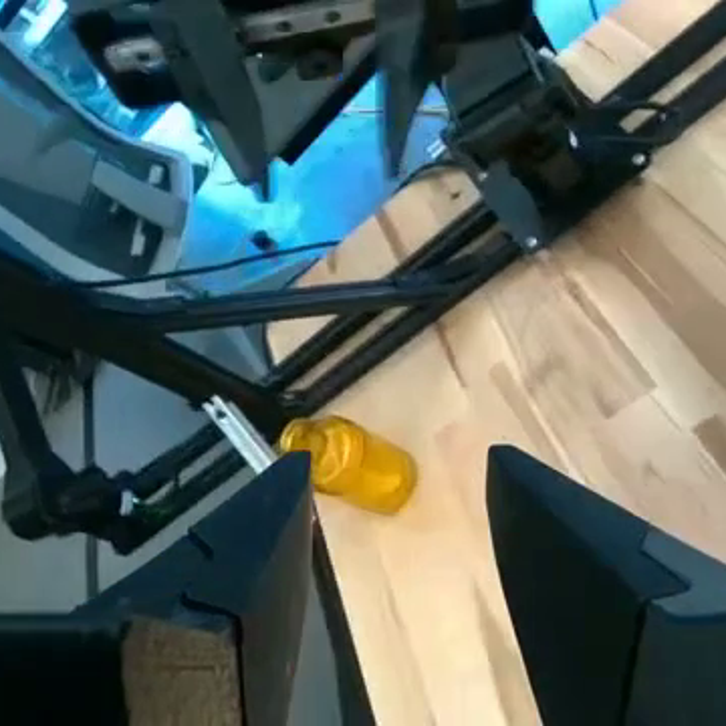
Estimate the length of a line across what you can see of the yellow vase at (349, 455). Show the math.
Actual size: about 5.6 cm
Opposite edges: (331, 493), (363, 430)
Apparent size = sqrt((363 - 331)^2 + (493 - 430)^2) = 71 px
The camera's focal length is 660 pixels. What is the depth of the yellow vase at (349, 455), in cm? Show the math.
Depth = focal length * actual size / apparent size = 660 * 5.6 / 71 = 52.1 cm
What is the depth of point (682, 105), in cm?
53.9
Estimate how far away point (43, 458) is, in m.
0.699
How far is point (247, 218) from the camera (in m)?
2.294
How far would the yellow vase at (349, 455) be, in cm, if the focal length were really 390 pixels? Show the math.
Depth = focal length * actual size / apparent size = 390 * 5.6 / 71 = 30.8 cm
